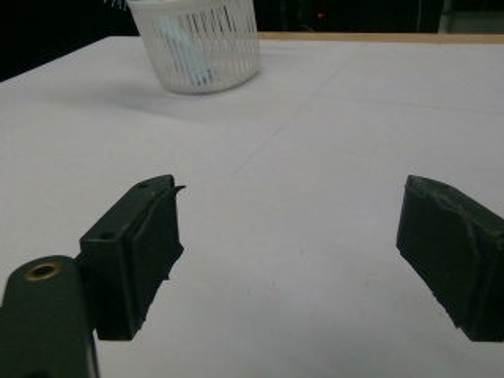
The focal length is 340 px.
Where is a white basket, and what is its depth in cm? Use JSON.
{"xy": [199, 37], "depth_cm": 32.5}
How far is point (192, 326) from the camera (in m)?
0.157
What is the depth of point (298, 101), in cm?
31.5
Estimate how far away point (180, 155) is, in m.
0.275
